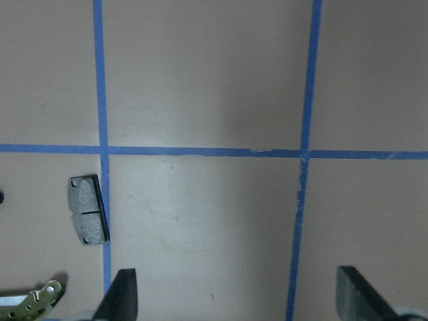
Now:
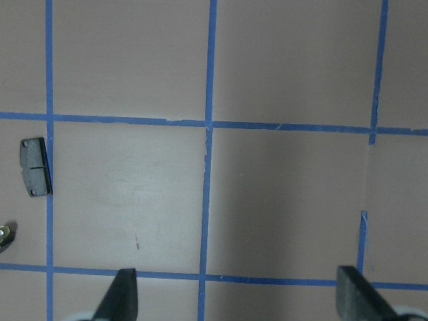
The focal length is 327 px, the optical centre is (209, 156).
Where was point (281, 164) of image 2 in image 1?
[390, 201]
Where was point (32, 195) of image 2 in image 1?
[85, 243]
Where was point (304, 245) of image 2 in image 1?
[411, 291]
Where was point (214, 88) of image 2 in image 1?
[312, 110]
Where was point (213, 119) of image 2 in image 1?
[310, 148]
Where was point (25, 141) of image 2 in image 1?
[73, 180]
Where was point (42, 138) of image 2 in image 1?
[95, 176]
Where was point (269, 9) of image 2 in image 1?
[388, 7]
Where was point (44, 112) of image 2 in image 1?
[97, 144]
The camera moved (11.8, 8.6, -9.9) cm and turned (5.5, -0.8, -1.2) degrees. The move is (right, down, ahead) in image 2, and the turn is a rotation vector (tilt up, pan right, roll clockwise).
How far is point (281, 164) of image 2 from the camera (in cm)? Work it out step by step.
Match in image 1: (390, 201)
Lens distortion: small
With the camera's turn undone = (390, 201) rotated by (-5.5, 0.8, 1.2) degrees = (398, 238)
Shift in x = 398 − 281 = 117 px
Pixels from centre = 398 − 209 = 189 px
Depth = (focal length × move right − pixels from centre × move ahead) / shift = (327 × 11.8 − 189 × (-9.9)) / 117 = (3858.6 − (-1871.1)) / 117 = 5729.7 / 117 = 49.0 cm
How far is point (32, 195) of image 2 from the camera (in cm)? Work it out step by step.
Match in image 1: (85, 243)
Lens distortion: small
With the camera's turn undone = (85, 243) rotated by (-5.5, 0.8, 1.2) degrees = (84, 274)
Shift in y = 274 − 195 = 79 px
Pixels from centre = 274 − 156 = 118 px
Depth = (focal length × move down − pixels from centre × move ahead) / shift = (327 × 8.6 − 118 × (-9.9)) / 79 = (2812.2 − (-1168.2)) / 79 = 3980.4 / 79 = 50.4 cm
